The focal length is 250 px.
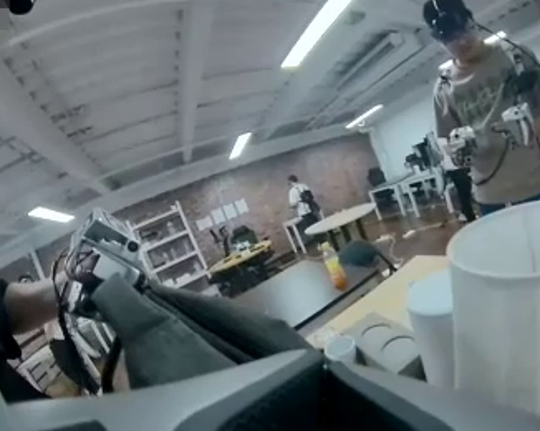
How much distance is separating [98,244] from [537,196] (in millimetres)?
1329

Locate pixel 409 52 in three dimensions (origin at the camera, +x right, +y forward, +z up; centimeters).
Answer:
(203.0, 306.1, 258.0)

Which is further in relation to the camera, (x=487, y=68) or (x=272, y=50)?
(x=272, y=50)

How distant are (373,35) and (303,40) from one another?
6.198ft

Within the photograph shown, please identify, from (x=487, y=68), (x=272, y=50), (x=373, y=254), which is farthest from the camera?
(x=272, y=50)

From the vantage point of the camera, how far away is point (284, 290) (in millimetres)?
1382

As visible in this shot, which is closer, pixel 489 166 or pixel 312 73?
pixel 489 166

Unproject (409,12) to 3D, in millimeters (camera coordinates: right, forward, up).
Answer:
(1695, 2437, 2749)

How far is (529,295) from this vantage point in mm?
73

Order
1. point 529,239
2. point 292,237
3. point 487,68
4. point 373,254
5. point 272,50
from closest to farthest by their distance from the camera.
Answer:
point 529,239 → point 487,68 → point 373,254 → point 272,50 → point 292,237

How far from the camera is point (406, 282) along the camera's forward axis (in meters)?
0.812

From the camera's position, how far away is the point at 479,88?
652mm

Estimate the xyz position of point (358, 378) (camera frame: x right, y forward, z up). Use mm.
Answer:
(30, 76, -59)

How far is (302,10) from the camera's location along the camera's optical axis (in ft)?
7.280

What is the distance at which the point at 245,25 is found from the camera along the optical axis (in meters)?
2.253

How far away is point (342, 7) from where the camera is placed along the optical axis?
1.489 metres

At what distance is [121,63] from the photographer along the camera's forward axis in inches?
83.13

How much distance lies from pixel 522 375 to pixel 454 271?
73 millimetres

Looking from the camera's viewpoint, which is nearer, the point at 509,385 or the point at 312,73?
the point at 509,385

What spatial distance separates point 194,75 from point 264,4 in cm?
99.8

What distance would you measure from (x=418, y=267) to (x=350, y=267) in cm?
42.0

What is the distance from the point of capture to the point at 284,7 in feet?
6.958

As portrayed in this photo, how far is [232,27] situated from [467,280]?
2.896 metres
